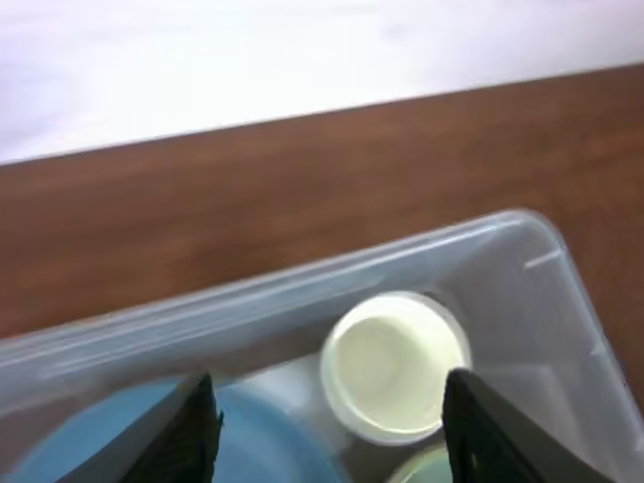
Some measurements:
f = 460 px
**Question:** Where along the depth axis is the small cream round cup, counting from the camera (centimetres)?
**Answer:** The range from the camera to the small cream round cup is 24.2 cm.

**Question:** left/right distance from the fingertips to the small cream round cup
(in centimetres)
**Answer:** To line the gripper up with the small cream round cup, it needs to move 3.2 cm to the right.

